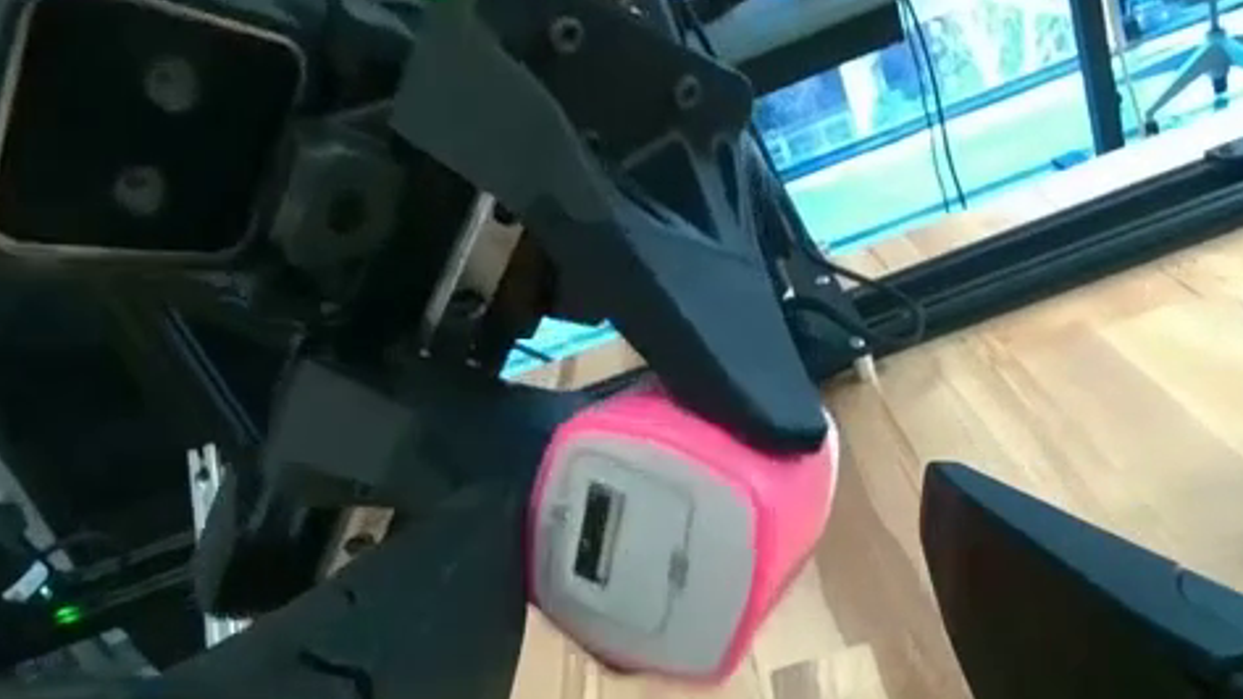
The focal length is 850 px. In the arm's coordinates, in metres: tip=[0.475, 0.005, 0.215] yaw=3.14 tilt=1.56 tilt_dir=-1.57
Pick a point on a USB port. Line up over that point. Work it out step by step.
USB port: at (603, 505)
Spot straight below the gripper: (745, 492)
Gap right in the picture ≈ -0.014 m
Gap up in the picture ≈ -0.012 m
Picture right, in the arm's axes = (cos(yaw), sin(yaw)) = (cos(3.14), sin(3.14)) = (-1.000, 0.002)
Picture up, in the arm's axes = (-sin(yaw), cos(yaw)) = (-0.002, -1.000)
Move = gap right × picture right + gap up × picture up = -0.014 × (-1.000, 0.002) + (-0.012) × (-0.002, -1.000) = (0.014, 0.012) m
New position = tip + move = (0.475, 0.005) + (0.014, 0.012) = (0.489, 0.017) m
Distance to move = √(0.014² + 0.012²) = 0.018 m
Lined up to begin with (within 0.02 m)? 0.018 < 0.02, so yes
